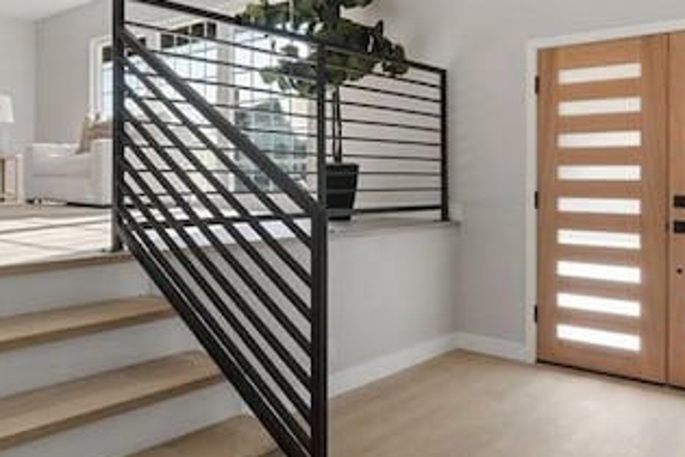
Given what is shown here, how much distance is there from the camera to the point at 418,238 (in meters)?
4.09

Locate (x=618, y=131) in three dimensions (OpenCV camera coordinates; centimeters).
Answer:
(163, -58, 379)

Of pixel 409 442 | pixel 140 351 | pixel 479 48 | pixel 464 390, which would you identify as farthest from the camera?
pixel 479 48

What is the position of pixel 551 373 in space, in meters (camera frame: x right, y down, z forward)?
(1.25, 0.85, 4.01)

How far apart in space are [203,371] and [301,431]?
43 centimetres

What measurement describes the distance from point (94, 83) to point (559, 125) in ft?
20.2

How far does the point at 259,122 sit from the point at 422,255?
249 centimetres

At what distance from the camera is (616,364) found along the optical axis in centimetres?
389

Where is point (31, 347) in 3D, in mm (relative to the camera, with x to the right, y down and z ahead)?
(-965, 359, 2012)

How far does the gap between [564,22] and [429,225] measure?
1524 mm

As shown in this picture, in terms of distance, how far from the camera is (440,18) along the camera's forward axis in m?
4.50

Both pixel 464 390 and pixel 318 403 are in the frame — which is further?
pixel 464 390

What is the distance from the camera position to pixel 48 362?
2058 millimetres

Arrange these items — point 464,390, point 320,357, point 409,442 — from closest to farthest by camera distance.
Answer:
1. point 320,357
2. point 409,442
3. point 464,390

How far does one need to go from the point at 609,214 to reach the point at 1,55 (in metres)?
8.18

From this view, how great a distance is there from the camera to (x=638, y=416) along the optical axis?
332 centimetres

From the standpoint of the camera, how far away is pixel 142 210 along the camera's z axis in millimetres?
2465

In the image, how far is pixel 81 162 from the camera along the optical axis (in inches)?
235

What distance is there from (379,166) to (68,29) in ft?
18.4

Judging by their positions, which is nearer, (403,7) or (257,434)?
(257,434)

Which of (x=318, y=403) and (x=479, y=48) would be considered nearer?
(x=318, y=403)

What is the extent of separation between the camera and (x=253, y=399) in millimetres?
2142

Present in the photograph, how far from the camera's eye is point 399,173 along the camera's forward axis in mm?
4520
